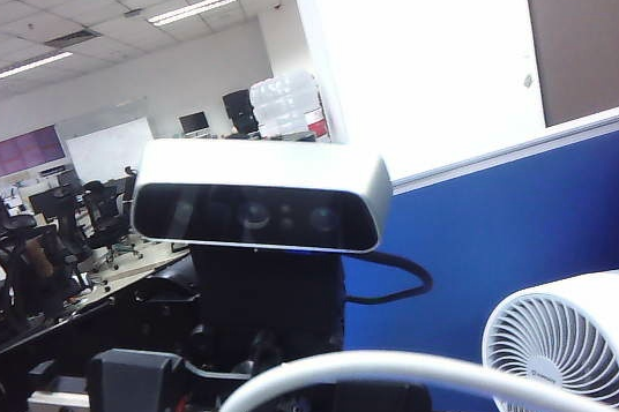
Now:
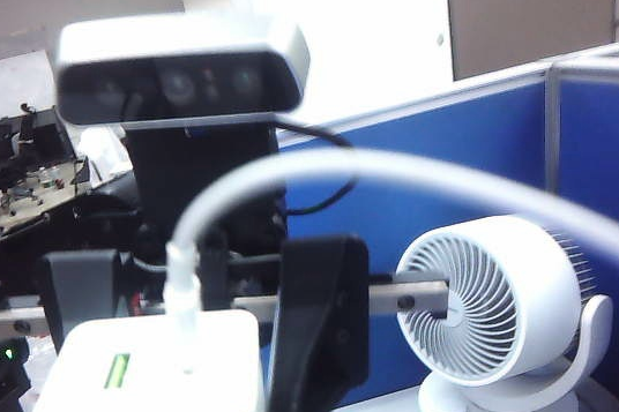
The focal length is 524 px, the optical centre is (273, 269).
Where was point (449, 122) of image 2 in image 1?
[536, 173]
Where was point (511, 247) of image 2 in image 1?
[614, 309]
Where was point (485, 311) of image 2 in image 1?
[587, 381]
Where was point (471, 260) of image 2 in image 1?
[567, 323]
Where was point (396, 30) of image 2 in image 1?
[482, 75]
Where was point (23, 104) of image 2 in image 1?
[127, 167]
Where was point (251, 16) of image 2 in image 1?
moved
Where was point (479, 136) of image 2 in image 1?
[572, 186]
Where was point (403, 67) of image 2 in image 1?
[491, 111]
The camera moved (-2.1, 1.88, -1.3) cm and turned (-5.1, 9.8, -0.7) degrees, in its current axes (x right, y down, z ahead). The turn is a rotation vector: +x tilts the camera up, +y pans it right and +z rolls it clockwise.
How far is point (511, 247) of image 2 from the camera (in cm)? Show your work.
Match in image 1: (614, 309)
Lens distortion: small
Corrected for the turn = (614, 309) rotated by (5.1, -9.8, 0.7) degrees = (497, 264)
Shift in y = 264 - 247 = 17 px
Pixels from centre = 264 - 269 = -5 px
Depth = (focal length * move down - pixels from centre * move ahead) / shift = (524 * 1.88 - (-5) * (-1.3)) / 17 = (985.12 - 6.5) / 17 = 978.62 / 17 = 57.6 cm
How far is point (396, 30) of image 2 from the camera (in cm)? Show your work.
Match in image 1: (482, 75)
Lens distortion: small
Corrected for the turn = (482, 75) rotated by (5.1, -9.8, 0.7) degrees = (392, 34)
Shift in x = 392 - 396 = -4 px, too small to triangulate
Depth ~ 196.2 cm
